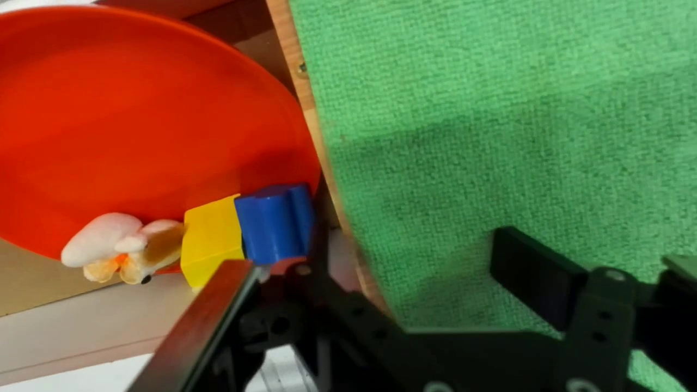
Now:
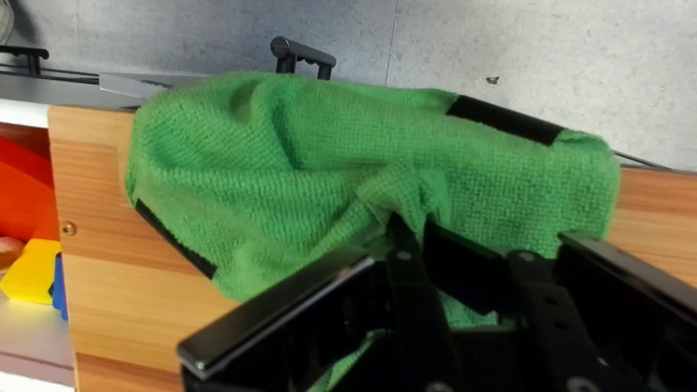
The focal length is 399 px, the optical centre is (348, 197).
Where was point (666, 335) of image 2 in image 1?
on the gripper
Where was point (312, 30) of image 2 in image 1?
out of view
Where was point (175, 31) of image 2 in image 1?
hidden
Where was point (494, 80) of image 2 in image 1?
out of view
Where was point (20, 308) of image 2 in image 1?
hidden
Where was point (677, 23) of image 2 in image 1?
out of view
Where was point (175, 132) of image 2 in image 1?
out of view
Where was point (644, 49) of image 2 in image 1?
out of view
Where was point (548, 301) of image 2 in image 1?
on the gripper
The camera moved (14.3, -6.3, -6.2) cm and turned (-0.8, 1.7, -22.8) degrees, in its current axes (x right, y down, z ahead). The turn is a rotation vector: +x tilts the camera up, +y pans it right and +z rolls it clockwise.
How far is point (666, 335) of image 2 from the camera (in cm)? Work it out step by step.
Same point in image 1: it moves with the camera, so can't triangulate
Depth by eye ≈ 9.2 cm
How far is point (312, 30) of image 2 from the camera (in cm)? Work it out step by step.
Same point in image 1: out of view, so can't triangulate
Depth by eye ≈ 66.8 cm
